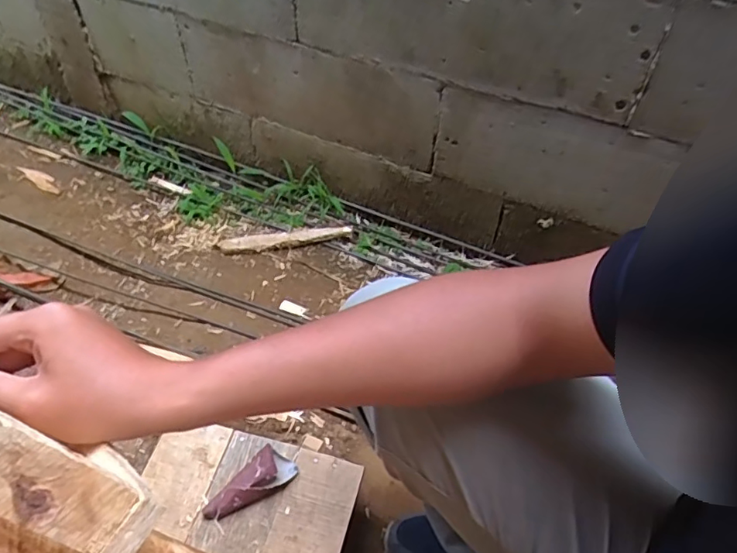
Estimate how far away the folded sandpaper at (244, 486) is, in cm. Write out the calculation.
Edges: (206, 519), (275, 450)
Physical size: about 12.1 cm
Apparent size = sqrt((275 - 206)^2 + (519 - 450)^2) = 98 px
Focal length: about 530 px
Depth = focal length * physical size / apparent size = 530 * 12.1 / 98 = 65.4 cm
